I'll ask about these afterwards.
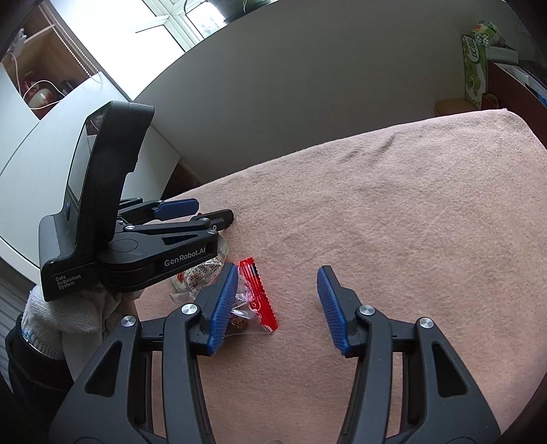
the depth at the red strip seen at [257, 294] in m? The estimated depth of the red strip seen at [257, 294] from the camera is 0.136 m.
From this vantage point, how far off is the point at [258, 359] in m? The picture puts the point at [258, 359] at a depth of 0.120 m.
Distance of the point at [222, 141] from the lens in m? The distance between the lens and the point at [222, 141] is 0.702 m.
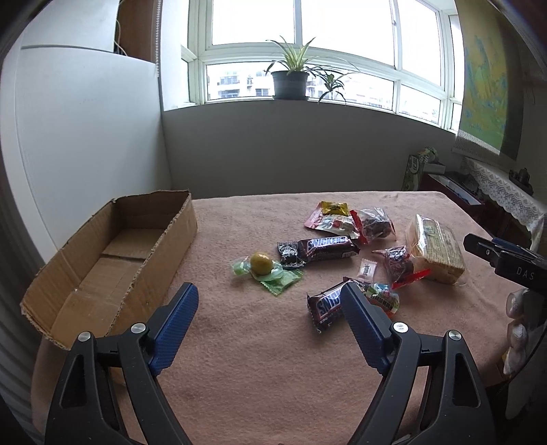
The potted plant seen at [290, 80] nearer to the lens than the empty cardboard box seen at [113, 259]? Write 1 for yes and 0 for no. 0
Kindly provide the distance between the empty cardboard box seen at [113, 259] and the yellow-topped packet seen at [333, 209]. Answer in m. Measured point to point, the empty cardboard box seen at [113, 259] and the yellow-topped packet seen at [333, 209] are 0.361 m apart.
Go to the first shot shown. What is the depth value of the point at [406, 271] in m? Along the camera's viewing axis, the point at [406, 271] is 0.108 m out.
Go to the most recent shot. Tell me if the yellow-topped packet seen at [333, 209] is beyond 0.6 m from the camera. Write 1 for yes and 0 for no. 0
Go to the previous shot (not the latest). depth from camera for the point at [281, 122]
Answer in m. The point at [281, 122] has a depth from the camera of 0.625 m.
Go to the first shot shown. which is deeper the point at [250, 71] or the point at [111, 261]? Of the pair the point at [250, 71] and the point at [111, 261], the one farther out is the point at [250, 71].
